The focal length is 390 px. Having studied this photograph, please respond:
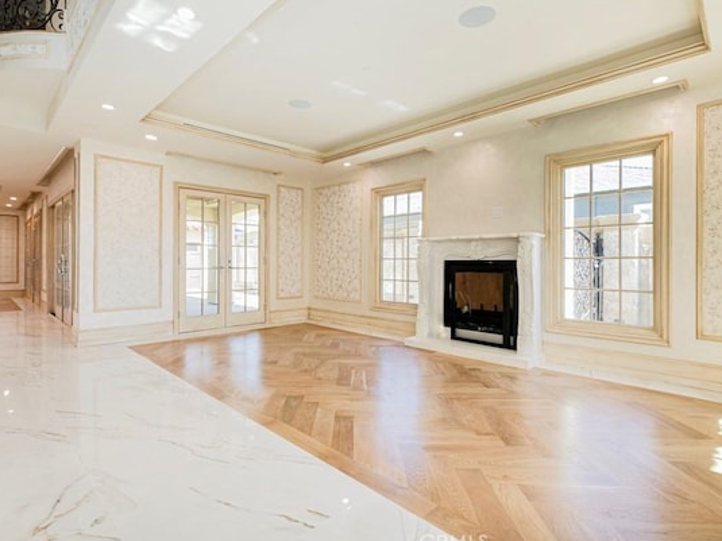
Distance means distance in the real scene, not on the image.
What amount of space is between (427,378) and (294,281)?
12.8 ft

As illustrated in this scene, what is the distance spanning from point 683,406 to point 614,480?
1.65m

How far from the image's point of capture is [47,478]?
1.86 meters

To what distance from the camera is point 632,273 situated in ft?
13.2

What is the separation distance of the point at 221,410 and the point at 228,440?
506 mm

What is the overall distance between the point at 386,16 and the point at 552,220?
9.27 ft

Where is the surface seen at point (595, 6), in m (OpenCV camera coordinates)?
(1.60, -1.82, 2.74)

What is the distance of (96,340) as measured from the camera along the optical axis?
4.82 m

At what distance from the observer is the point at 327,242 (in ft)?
23.0

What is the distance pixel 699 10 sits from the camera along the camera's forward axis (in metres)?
2.62

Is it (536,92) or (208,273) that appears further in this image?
(208,273)

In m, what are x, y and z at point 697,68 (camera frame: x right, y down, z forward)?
(2.68, -1.62, 3.25)

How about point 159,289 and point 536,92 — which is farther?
point 159,289

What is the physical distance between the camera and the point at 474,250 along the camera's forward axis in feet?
16.3

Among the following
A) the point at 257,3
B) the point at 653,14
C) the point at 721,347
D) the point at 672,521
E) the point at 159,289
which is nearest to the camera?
the point at 672,521

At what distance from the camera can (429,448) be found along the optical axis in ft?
7.72

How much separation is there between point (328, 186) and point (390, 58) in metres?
3.70

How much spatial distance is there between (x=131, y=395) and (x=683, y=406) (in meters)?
4.36

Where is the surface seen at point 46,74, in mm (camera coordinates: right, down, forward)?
(-2839, -1764, 3328)

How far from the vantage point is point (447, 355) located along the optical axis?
4733mm

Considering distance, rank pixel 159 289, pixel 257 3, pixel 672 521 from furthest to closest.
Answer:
pixel 159 289 → pixel 257 3 → pixel 672 521

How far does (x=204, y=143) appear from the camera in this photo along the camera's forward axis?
5.01 m

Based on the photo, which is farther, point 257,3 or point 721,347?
point 721,347
